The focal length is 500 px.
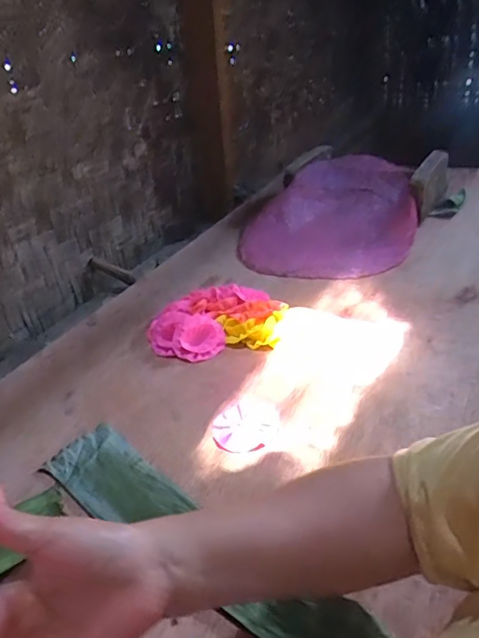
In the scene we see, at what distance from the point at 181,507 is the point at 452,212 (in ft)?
2.621

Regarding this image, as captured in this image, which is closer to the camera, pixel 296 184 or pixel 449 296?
pixel 449 296

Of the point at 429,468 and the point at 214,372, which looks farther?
the point at 214,372

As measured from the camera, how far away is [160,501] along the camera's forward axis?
0.521m

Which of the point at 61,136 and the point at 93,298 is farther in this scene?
the point at 93,298

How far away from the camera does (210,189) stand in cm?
145.2

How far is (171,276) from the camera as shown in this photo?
38.55 inches

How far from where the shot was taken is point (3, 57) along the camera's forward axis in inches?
32.15

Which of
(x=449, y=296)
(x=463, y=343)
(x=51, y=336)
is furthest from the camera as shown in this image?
(x=51, y=336)

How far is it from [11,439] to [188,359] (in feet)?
0.824

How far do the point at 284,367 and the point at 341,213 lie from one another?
0.462 metres

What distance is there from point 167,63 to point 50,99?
37.2 cm

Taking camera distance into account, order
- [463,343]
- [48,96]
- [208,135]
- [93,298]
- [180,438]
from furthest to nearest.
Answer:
[208,135] → [93,298] → [48,96] → [463,343] → [180,438]

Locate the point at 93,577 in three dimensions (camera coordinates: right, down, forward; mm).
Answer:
(-83, 147, 285)

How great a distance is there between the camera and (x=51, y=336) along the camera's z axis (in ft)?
3.259

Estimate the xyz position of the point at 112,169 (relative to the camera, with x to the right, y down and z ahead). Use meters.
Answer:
(-0.277, -0.327, 1.099)

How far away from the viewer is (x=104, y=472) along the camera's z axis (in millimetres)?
569

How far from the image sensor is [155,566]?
298mm

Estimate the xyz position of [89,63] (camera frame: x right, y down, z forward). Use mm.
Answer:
(-282, -480, 947)

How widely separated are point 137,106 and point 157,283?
0.441m

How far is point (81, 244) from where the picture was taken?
1067 millimetres

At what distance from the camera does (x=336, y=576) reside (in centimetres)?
33.0

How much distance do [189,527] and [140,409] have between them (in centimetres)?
34.5
